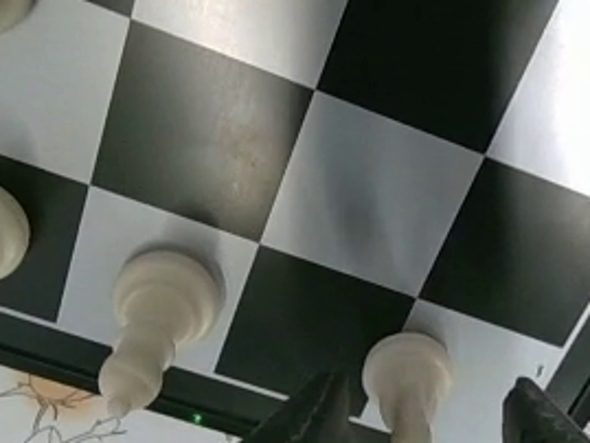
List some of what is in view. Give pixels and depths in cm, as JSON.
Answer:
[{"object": "white pawn", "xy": [409, 384], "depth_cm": 16.0}]

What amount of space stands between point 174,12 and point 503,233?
0.07 m

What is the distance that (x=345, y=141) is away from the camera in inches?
5.93

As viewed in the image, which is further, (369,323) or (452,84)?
(369,323)

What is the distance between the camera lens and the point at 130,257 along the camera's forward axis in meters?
0.17

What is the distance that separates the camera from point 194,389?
0.18 m

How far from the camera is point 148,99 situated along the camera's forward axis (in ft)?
0.50

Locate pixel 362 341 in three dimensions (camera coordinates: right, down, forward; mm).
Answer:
(14, 24, 169)

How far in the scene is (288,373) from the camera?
0.571ft

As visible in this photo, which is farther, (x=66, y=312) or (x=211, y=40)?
(x=66, y=312)

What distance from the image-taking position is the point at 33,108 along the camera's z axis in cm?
15.5

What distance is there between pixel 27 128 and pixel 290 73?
4.7 cm

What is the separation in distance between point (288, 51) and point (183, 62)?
0.058 feet

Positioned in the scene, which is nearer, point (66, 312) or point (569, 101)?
point (569, 101)

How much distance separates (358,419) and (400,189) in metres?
0.05

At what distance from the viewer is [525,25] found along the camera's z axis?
13.8cm

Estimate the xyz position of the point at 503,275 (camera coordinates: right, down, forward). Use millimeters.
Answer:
(40, 10, 159)

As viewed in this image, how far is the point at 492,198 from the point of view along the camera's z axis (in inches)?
5.99
